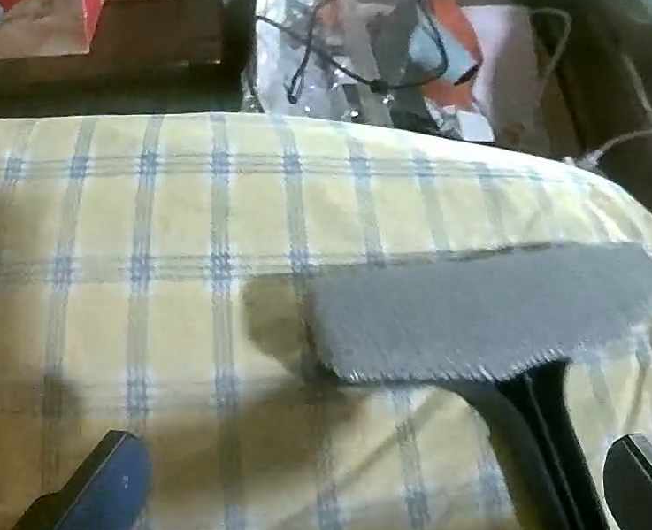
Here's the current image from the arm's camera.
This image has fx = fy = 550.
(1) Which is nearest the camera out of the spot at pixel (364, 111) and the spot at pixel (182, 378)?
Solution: The spot at pixel (182, 378)
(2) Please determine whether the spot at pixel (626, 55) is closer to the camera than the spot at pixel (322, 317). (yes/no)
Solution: No
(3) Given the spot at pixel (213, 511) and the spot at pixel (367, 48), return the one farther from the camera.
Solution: The spot at pixel (367, 48)
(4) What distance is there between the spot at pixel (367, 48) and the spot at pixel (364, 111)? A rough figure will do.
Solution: 0.10 metres
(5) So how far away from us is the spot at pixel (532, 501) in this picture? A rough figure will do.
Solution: 0.17 metres
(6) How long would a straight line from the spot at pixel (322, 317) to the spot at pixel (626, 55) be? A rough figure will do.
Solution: 0.48 metres
